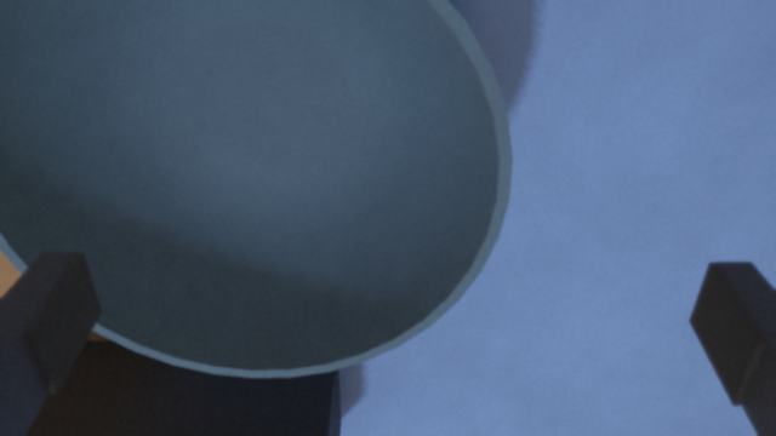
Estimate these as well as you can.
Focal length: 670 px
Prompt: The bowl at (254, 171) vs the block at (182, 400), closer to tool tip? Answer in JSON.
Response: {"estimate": "bowl"}

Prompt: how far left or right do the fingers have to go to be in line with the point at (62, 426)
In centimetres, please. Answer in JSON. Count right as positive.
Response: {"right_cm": -10.7}

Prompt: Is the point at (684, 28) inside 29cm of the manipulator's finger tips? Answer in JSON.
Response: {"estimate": true}

